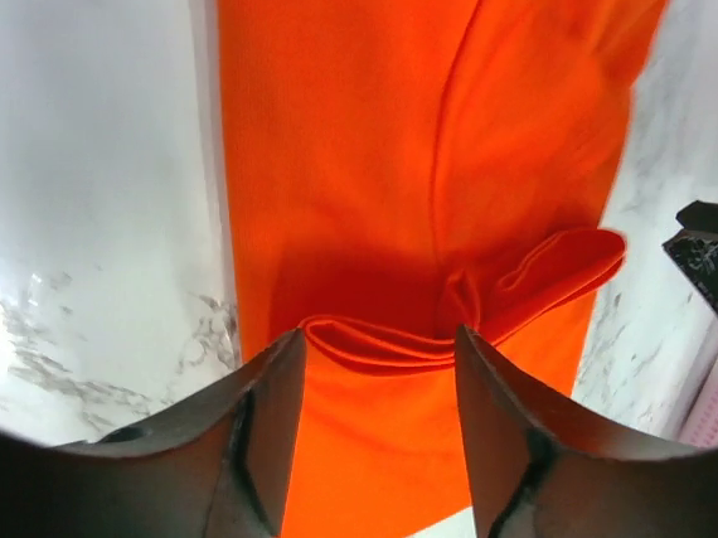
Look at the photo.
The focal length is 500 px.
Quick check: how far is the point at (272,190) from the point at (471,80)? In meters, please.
0.101 meters

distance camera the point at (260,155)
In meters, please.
0.181 meters

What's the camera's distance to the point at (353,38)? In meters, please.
0.178 meters

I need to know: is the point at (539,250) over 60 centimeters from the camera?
no

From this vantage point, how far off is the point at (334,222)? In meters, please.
0.208 meters

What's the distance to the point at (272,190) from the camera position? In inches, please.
7.4 inches

